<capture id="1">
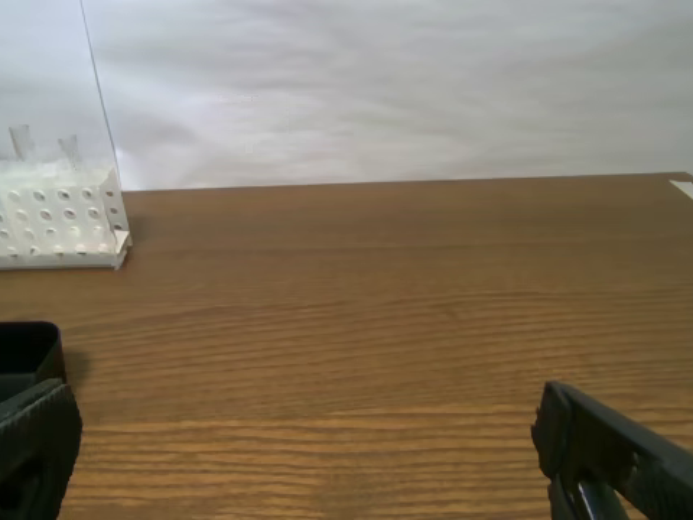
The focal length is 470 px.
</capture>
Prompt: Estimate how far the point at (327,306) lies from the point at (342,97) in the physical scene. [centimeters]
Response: 29.5

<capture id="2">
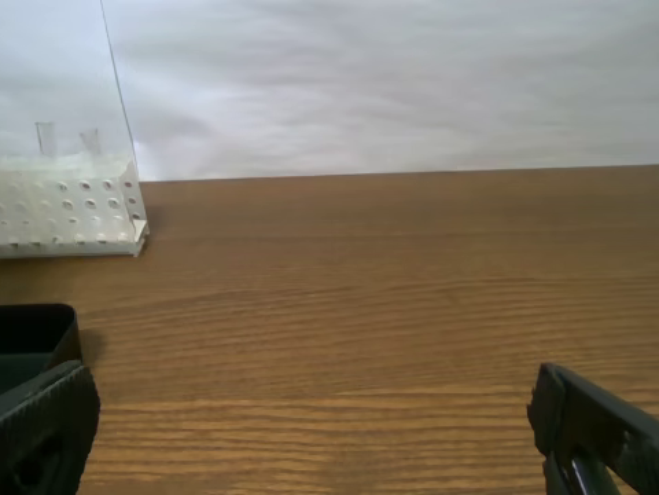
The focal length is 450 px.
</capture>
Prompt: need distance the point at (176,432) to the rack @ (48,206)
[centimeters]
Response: 27.7

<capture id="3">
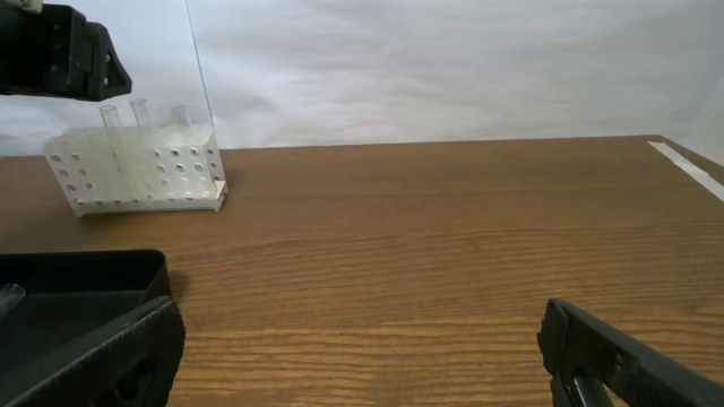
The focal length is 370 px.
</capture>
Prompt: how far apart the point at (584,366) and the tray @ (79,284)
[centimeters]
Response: 39.4

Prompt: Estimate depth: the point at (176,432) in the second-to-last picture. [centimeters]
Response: 27.7

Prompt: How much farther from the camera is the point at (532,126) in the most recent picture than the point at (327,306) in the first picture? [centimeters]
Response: 22.6

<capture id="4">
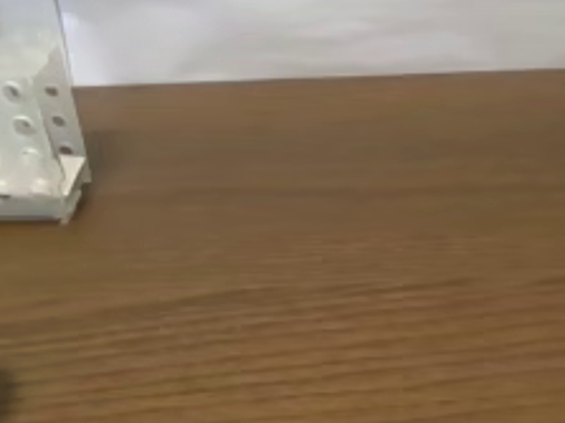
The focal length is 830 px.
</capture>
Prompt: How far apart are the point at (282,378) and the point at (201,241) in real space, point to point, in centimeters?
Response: 12.0

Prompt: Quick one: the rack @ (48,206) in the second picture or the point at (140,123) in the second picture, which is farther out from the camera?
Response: point at (140,123) in the second picture

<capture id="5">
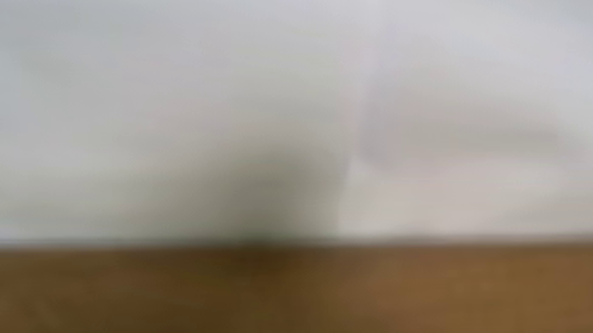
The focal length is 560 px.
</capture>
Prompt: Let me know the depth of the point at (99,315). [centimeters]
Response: 28.6

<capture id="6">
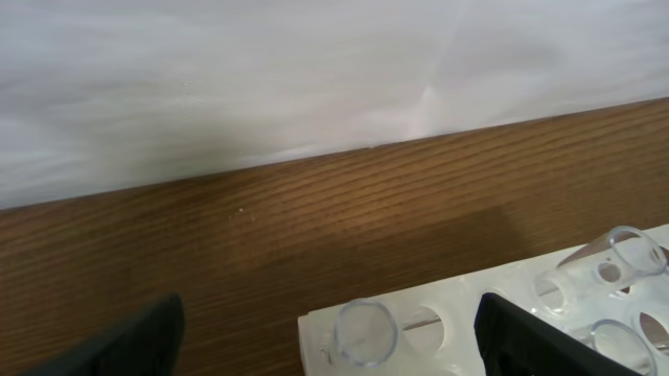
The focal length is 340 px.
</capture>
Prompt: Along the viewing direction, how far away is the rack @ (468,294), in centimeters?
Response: 13.8

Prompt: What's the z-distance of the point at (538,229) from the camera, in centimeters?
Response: 26.0

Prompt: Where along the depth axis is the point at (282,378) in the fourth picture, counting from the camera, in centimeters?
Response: 35.6

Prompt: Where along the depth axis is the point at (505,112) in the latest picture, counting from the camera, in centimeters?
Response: 30.7

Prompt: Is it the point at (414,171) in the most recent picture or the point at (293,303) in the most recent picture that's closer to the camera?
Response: point at (293,303) in the most recent picture

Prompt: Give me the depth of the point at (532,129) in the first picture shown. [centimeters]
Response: 63.0

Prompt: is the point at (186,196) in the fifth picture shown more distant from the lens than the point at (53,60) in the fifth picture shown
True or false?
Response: true

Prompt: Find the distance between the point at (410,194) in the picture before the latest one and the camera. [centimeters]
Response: 28.5

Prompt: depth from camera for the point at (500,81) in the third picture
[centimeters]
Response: 58.7

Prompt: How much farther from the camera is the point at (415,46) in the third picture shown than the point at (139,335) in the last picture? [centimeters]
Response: 47.6

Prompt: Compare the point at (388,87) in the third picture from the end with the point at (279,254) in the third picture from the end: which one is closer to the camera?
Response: point at (279,254) in the third picture from the end

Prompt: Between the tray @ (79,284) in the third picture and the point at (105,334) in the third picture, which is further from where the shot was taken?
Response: tray @ (79,284) in the third picture

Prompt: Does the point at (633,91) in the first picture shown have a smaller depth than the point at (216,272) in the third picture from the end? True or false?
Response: false

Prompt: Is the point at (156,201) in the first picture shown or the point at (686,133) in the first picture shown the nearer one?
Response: point at (156,201) in the first picture shown

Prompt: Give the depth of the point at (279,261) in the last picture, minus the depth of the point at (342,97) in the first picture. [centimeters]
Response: -34.2

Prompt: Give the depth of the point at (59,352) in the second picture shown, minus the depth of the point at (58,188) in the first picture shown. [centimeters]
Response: -12.0

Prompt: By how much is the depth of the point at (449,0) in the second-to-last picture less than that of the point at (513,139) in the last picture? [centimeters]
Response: 10.0

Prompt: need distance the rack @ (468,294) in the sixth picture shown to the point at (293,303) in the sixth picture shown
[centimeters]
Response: 11.9

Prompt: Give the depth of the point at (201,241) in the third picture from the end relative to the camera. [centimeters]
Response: 45.4

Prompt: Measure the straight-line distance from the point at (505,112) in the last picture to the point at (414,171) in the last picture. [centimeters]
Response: 10.7

